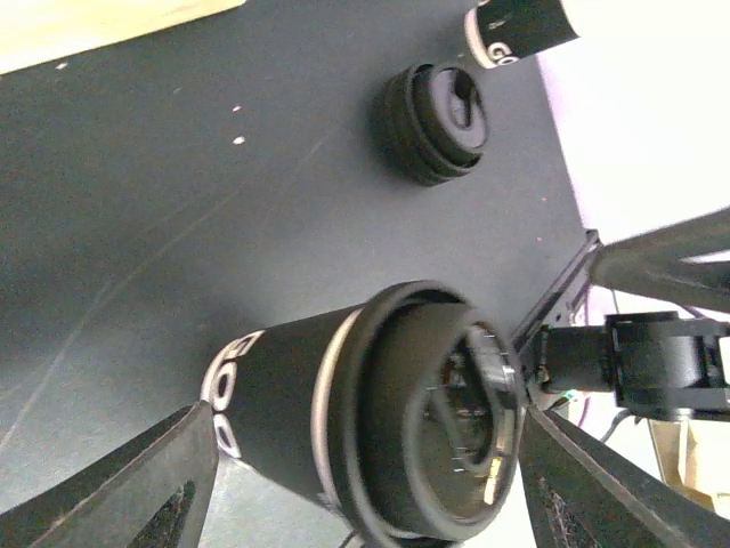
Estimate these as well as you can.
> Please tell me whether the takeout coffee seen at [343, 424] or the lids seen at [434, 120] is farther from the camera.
lids
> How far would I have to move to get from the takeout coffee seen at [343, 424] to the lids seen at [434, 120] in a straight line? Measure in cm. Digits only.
24.1
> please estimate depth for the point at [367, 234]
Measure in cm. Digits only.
29.7
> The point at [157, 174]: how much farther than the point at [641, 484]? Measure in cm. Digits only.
14.0
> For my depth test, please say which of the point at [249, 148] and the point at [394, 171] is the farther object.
point at [394, 171]
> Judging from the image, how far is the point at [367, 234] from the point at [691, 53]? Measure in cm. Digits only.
51.5
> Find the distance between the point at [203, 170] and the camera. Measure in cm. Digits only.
21.7
